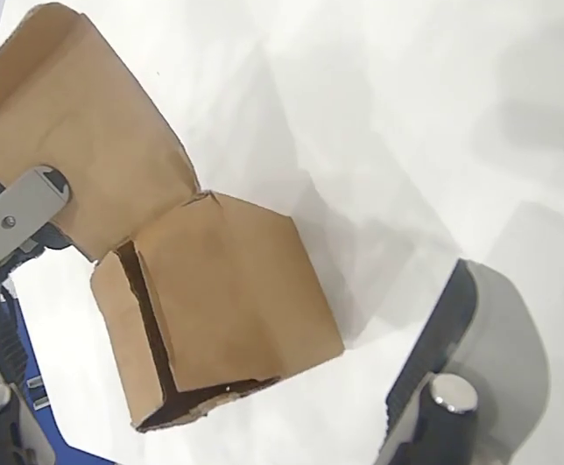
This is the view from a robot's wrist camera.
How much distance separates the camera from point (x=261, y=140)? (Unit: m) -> 0.249
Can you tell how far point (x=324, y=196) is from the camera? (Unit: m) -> 0.227
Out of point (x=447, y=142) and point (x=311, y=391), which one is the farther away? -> point (x=311, y=391)
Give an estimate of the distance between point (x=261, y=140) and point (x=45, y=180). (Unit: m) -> 0.125
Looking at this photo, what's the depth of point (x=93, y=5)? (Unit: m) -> 0.349
